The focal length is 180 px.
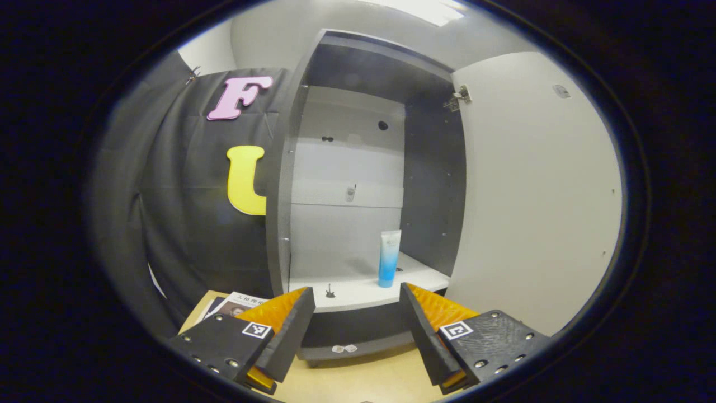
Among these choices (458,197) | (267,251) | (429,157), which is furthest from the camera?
(429,157)

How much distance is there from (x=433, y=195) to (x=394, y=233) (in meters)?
0.221

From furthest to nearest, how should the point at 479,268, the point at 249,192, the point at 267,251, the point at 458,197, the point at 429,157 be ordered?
1. the point at 249,192
2. the point at 429,157
3. the point at 458,197
4. the point at 479,268
5. the point at 267,251

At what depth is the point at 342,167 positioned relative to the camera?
0.559 m

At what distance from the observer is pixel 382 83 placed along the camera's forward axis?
1.503 feet

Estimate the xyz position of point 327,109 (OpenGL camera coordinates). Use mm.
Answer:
(-102, 371, -527)

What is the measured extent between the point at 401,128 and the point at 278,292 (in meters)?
0.689

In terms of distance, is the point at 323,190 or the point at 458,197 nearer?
the point at 458,197

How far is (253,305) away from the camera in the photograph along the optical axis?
17.99 inches

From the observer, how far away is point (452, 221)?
398 mm

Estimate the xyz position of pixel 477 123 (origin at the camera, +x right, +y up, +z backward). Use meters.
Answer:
(0.264, 0.203, -0.288)

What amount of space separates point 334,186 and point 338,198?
0.152 ft

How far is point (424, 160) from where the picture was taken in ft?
1.678

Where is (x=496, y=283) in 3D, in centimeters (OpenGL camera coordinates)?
(27.2, -17.3, -23.6)

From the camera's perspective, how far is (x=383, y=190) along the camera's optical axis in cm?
60.7

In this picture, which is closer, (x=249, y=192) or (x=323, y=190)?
(x=323, y=190)

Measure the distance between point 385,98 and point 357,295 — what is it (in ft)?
2.389

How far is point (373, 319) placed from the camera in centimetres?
45.8

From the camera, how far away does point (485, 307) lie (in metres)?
0.241

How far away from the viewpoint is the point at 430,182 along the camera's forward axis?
488 millimetres

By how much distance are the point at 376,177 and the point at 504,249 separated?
46.2 cm

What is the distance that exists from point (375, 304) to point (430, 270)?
0.220 m
